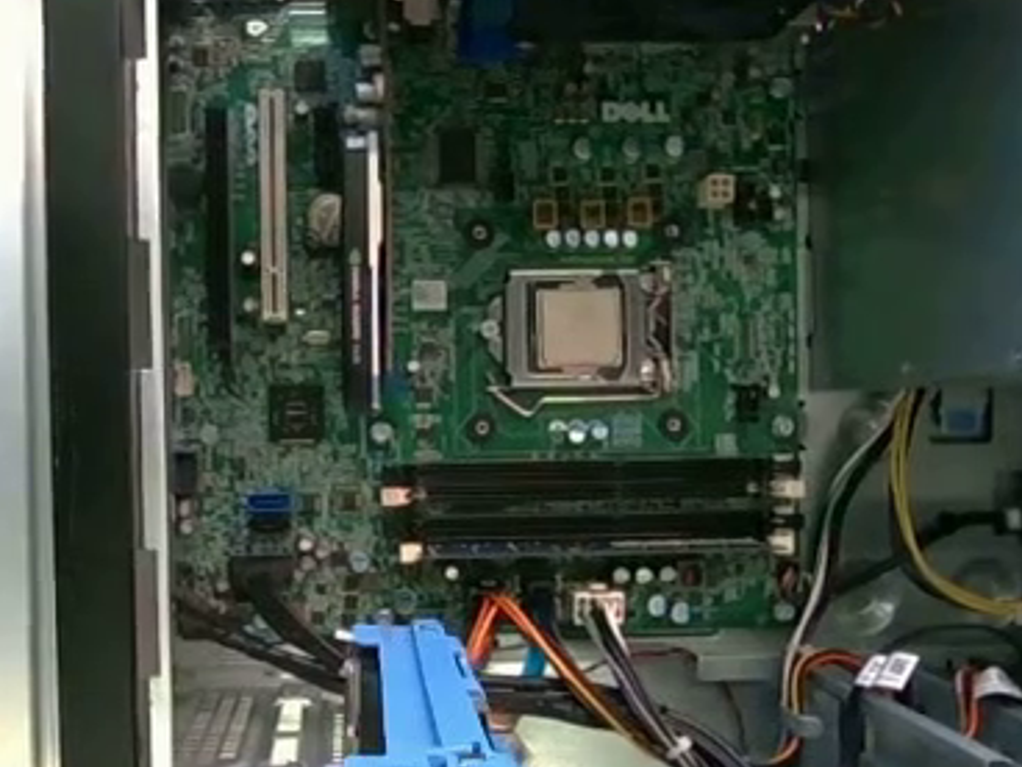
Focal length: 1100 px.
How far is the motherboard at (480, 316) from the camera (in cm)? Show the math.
Real size ≈ 20.1 cm
Edge pixels: (475, 586), (485, 61)
Size in the image = sqrt((485 - 475)^2 + (586 - 61)^2) = 525 px
Distance = focal length * real size / size in the image = 1100 * 20.1 / 525 = 42.1 cm
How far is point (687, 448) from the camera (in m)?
0.425
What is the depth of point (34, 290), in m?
0.433
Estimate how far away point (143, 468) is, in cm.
27.0
